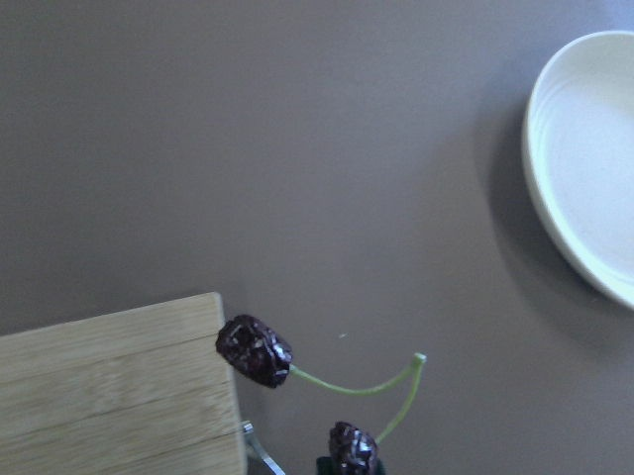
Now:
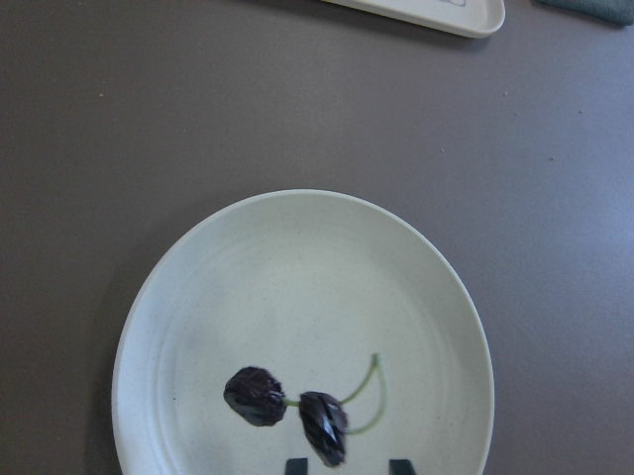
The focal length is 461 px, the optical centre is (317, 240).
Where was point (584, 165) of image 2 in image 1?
out of view
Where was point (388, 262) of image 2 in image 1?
out of view
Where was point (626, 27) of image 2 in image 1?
out of view
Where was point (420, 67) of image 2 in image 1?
out of view
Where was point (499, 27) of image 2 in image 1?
out of view
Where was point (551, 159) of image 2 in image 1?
out of view
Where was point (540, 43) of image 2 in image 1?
out of view
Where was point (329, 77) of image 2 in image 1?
out of view
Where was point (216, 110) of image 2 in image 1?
out of view
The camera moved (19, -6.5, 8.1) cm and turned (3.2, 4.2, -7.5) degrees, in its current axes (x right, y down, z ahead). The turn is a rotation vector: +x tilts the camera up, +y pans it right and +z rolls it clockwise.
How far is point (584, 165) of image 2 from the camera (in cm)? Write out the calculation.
Match in image 1: out of view, so can't triangulate
Estimated depth ≈ 37.9 cm
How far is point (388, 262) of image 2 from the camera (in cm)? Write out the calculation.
Match in image 1: out of view, so can't triangulate
Estimated depth ≈ 27.9 cm
